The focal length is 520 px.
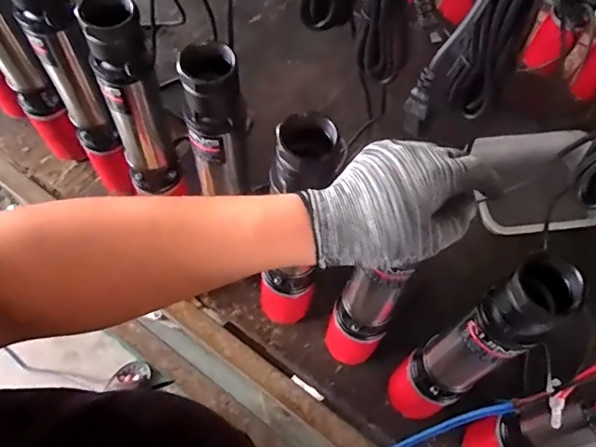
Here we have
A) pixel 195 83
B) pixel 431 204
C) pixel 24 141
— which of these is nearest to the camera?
pixel 431 204

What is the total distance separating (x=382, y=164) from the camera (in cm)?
39.5

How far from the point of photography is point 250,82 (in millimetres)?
1079

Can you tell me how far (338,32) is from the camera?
1.015 metres

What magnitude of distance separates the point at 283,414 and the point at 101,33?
1.256 meters

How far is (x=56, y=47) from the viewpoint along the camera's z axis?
59.9 centimetres

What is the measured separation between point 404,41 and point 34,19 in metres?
0.407

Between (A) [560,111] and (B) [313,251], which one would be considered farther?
(A) [560,111]

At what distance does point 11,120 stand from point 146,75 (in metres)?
0.523

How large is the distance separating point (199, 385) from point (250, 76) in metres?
0.629

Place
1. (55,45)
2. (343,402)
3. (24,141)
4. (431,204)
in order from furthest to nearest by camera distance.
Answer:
1. (24,141)
2. (343,402)
3. (55,45)
4. (431,204)

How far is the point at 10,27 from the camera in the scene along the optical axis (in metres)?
0.650

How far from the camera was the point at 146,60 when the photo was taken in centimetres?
55.5

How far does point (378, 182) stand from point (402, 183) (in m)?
0.020

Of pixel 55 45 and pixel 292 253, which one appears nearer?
pixel 292 253

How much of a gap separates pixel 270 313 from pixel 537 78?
2.271 feet

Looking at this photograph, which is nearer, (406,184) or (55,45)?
(406,184)

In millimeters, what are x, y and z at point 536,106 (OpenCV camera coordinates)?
(484, -238, 1020)

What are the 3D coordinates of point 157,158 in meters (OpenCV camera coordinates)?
(-0.190, -0.090, 0.710)

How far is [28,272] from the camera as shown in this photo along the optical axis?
371 millimetres

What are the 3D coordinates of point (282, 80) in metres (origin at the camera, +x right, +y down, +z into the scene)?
(-0.031, -0.297, 1.059)

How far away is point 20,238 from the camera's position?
36.2cm

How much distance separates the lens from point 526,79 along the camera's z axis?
100.6 cm
